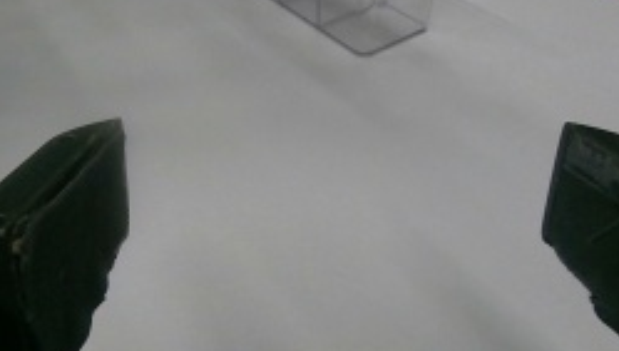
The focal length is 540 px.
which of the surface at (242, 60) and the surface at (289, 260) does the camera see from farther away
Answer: The surface at (242, 60) is further away.
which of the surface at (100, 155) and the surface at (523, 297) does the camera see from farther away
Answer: The surface at (523, 297) is further away.
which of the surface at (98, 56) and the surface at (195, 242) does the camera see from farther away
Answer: The surface at (98, 56) is further away.
